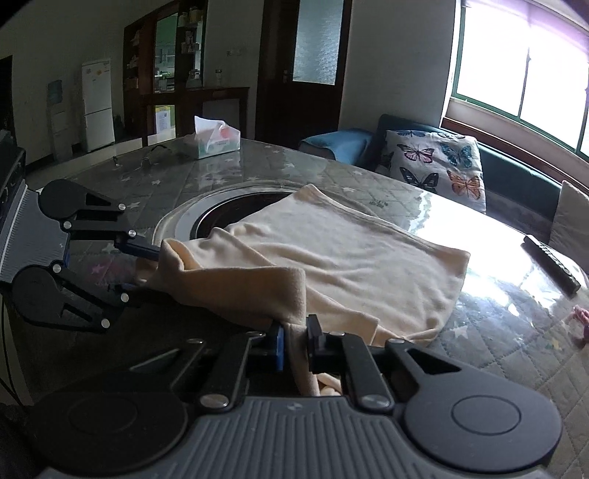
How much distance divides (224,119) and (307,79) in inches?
36.34

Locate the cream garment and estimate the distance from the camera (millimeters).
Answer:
(331, 251), 323 millimeters

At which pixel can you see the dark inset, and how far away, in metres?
(228, 214), 0.387 metres

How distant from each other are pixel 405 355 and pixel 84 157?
4.33 metres

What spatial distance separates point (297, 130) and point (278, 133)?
0.24 m

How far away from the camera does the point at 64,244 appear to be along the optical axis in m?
0.16

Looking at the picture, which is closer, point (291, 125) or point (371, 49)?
point (371, 49)

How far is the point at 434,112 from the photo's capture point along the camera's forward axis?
1.52 m

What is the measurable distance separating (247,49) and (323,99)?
90.9 cm

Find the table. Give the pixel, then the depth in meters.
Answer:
(497, 354), 0.204 meters

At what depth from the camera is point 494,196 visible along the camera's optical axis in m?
1.37

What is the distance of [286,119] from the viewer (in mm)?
2363

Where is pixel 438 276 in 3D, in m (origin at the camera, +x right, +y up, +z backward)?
(0.169, -0.025, -0.289)

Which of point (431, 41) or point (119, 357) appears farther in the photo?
point (431, 41)

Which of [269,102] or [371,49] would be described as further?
[269,102]

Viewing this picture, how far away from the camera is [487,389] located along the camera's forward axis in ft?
0.17

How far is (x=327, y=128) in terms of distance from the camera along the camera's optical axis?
2.15 meters

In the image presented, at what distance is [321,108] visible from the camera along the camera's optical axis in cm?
210.6

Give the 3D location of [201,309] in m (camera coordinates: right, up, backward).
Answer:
(-0.083, -0.048, -0.233)

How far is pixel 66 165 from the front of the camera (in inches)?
105.07
